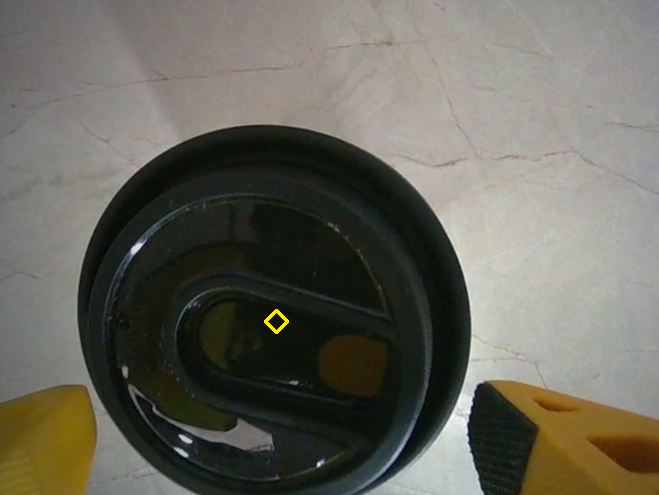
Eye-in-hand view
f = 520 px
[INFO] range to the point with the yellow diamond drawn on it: 10.3 cm
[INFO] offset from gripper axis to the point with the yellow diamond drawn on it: left 0.1 cm and up 0.9 cm
